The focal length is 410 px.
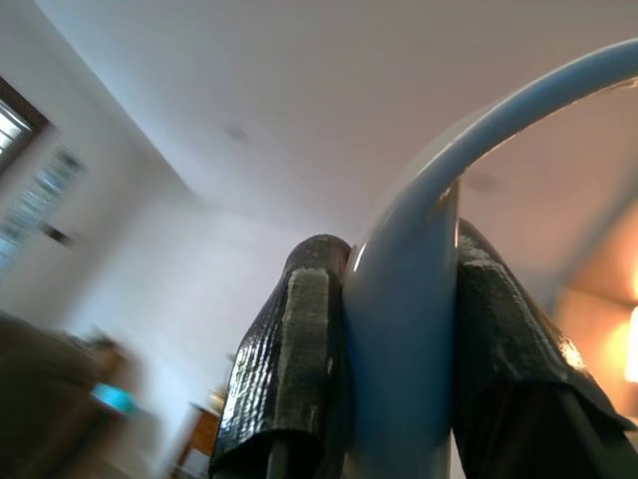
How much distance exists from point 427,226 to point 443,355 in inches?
0.88

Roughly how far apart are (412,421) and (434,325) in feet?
0.058

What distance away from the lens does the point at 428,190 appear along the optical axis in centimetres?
6.2

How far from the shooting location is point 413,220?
0.206ft

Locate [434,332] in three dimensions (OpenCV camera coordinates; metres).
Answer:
(0.019, 0.016, 0.066)

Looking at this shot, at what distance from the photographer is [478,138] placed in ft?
0.198

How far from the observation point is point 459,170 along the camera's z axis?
0.205ft

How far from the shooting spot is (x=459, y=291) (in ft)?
0.220

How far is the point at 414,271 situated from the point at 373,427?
0.094 ft

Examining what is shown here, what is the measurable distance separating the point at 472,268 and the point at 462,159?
0.74 inches

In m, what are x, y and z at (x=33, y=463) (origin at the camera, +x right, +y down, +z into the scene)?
(-0.562, 0.454, 0.804)

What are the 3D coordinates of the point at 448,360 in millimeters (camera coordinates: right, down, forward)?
(22, 21, 68)

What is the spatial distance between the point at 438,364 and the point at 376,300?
0.050 feet

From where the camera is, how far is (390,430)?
0.229ft

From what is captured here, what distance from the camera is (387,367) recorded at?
6.7 centimetres

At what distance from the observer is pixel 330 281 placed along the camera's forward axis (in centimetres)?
7.0

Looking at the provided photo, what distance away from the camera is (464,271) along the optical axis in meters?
0.068
